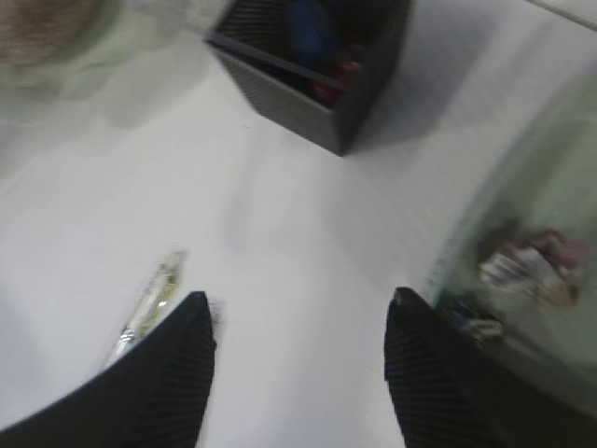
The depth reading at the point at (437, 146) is 11 inches.
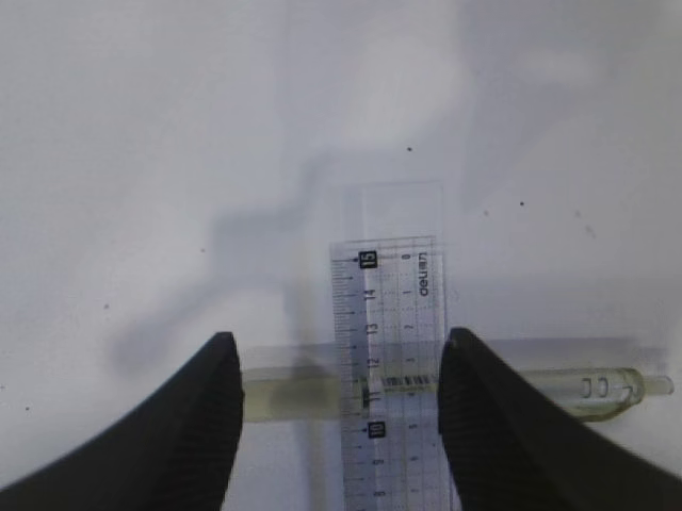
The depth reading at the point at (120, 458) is 3 inches.
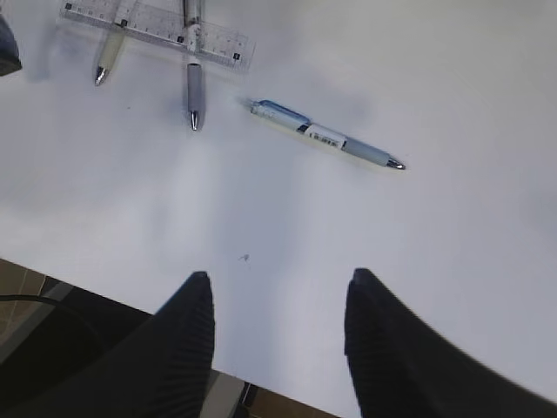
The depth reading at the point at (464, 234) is 14 inches.
